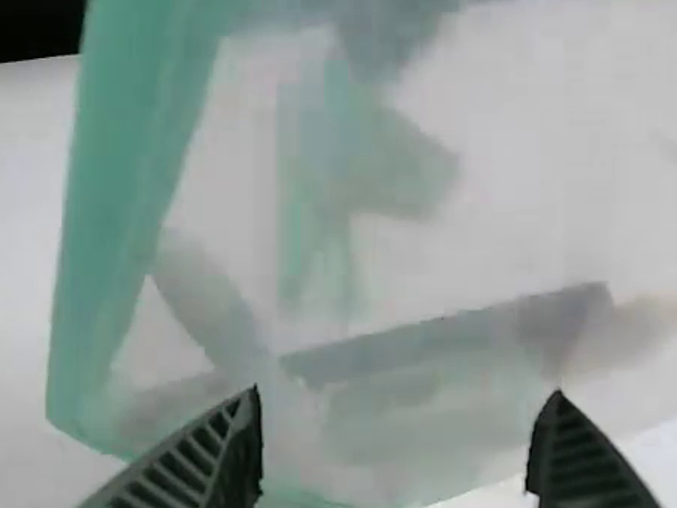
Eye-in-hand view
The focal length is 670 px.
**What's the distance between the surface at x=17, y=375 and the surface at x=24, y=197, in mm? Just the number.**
96

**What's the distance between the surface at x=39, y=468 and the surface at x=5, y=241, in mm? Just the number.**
113

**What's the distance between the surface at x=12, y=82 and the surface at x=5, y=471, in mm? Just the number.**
226

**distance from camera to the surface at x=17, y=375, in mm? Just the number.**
254

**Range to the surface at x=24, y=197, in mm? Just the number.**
312

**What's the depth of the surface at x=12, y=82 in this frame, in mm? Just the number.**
365

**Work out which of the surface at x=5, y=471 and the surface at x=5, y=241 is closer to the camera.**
surface at x=5, y=471

